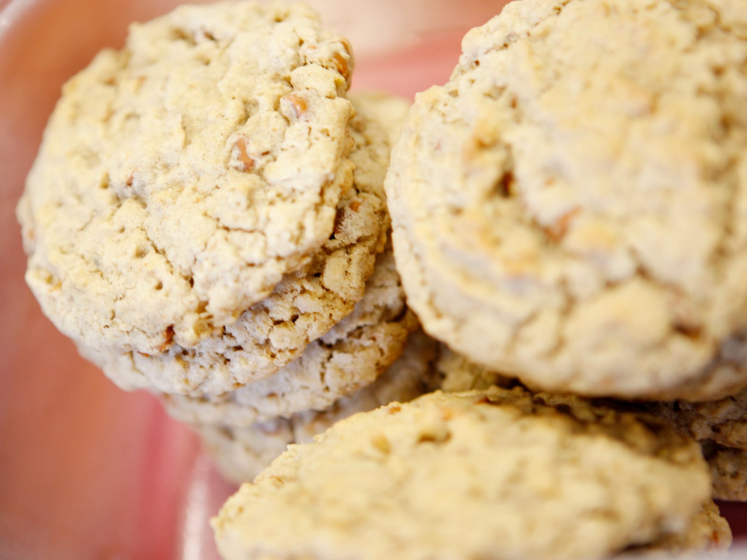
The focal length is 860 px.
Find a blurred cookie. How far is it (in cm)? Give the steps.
Location: (287, 299)
Opposite edges: (164, 391), (388, 160)
Apparent size = sqrt((388 - 164)**2 + (391 - 160)**2) = 322 px
Physical size ~ 6.3 cm
Distance = focal length * physical size / apparent size = 860 * 6.3 / 322 = 16.8 cm
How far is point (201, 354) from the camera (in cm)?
17.0
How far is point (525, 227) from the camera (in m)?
0.14
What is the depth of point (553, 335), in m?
0.13
